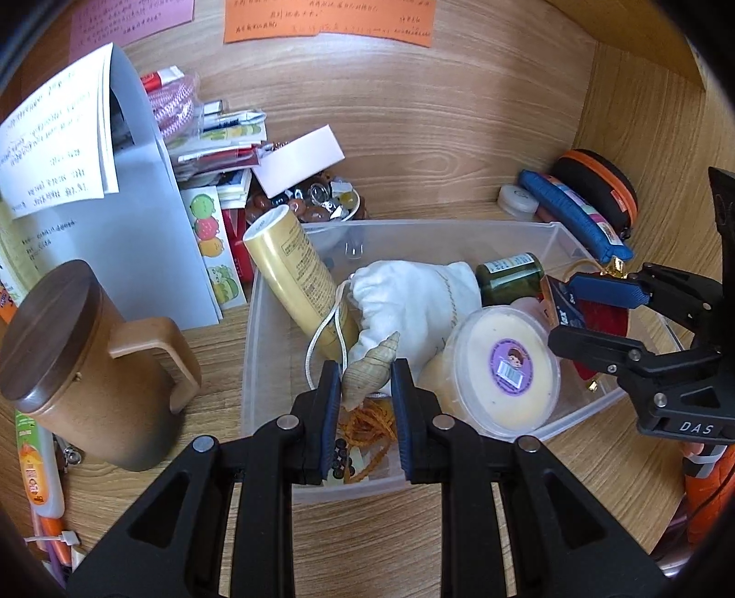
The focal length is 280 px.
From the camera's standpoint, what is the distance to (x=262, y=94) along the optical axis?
20.3 cm

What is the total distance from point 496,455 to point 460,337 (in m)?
0.062

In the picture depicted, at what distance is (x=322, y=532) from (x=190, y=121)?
0.890 ft

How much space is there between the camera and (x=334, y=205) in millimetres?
236

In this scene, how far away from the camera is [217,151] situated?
0.460ft

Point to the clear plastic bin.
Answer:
(257, 331)

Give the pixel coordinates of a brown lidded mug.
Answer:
(87, 368)

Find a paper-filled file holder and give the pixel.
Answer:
(115, 221)

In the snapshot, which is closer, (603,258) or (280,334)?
(280,334)

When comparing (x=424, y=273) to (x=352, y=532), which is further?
(x=424, y=273)

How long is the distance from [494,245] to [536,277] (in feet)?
0.151

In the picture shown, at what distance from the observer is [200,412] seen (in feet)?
0.519

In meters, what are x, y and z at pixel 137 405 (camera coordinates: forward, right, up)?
(0.102, -0.120, -0.056)

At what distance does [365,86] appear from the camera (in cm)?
23.0

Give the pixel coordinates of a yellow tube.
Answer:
(294, 272)

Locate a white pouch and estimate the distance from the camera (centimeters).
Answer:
[414,295], 17.2 centimeters

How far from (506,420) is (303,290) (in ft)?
0.391

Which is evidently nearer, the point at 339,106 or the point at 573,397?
the point at 573,397

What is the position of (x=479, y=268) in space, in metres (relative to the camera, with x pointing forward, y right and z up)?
(0.220, 0.092, 0.024)

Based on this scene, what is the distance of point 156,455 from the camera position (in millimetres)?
119

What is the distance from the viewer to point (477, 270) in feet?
0.729

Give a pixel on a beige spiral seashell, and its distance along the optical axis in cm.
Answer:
(370, 370), 11.6 cm

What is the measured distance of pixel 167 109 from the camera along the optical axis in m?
0.119
